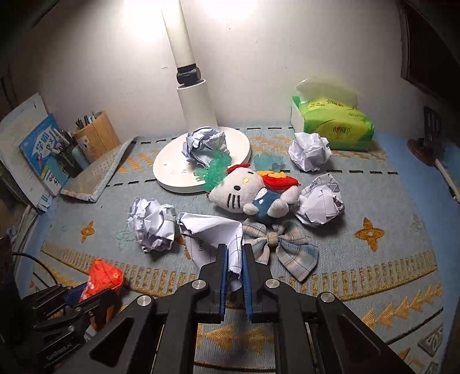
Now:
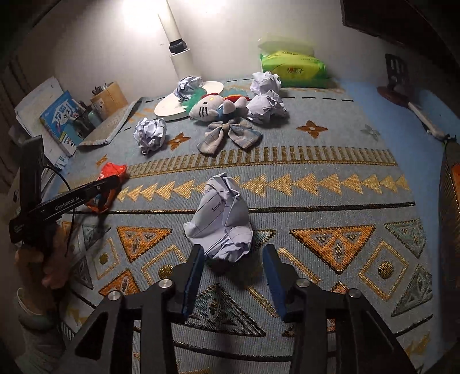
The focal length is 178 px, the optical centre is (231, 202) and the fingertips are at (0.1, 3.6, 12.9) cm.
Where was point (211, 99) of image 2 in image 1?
[245, 182]
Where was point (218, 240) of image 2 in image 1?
out of view
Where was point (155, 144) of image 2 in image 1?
[163, 244]
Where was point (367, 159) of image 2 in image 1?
[416, 271]
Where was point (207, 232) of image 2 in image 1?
out of view
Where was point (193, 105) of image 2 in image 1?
[217, 184]
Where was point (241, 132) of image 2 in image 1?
[295, 252]
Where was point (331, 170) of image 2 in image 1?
[388, 300]
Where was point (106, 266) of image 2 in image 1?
out of view
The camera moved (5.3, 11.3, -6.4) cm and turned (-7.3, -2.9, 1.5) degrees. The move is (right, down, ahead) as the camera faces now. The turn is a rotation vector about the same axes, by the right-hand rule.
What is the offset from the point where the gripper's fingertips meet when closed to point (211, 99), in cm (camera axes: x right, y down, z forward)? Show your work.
Same point in image 1: (245, 182)
Lens distortion: too large to triangulate
Estimated depth ≈ 23.7 cm
Right of the camera ≈ -3.1 cm
Down from the camera ≈ -15.7 cm
Offset = (right, down, depth) - fingertips = (-3.1, -15.7, 23.7) - (0.1, 3.6, 12.9) = (-3.2, -19.3, 10.8) cm
Between the fingers? no
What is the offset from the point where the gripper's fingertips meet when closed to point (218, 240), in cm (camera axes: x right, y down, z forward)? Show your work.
Same point in image 1: out of view, so can't triangulate
Estimated depth ≈ 12.6 cm
Right of the camera = (x - centre x) · depth / focal length = (218 - 231) · 12.6 / 178 = -0.9 cm
Down from the camera = (y - centre y) · depth / focal length = (240 - 202) · 12.6 / 178 = 2.7 cm
Offset = (right, down, depth) - fingertips = (-0.9, 2.7, 12.6) - (0.1, 3.6, 12.9) = (-1.0, -0.9, -0.3) cm
Between the fingers? maybe
